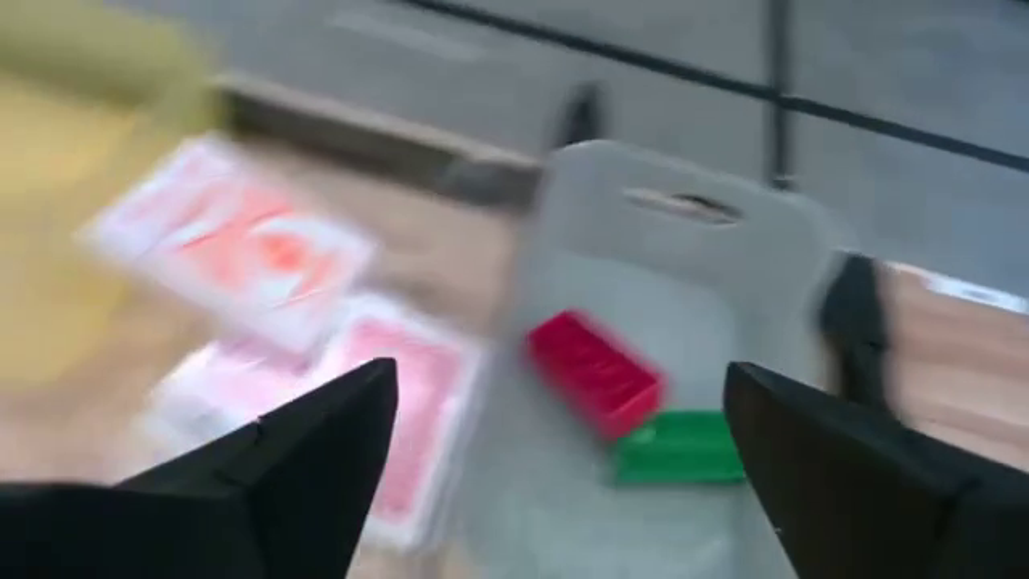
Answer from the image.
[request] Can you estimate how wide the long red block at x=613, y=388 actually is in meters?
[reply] About 0.035 m.
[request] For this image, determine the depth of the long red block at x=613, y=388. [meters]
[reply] About 0.229 m.
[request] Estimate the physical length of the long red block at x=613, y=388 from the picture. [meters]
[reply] About 0.064 m.
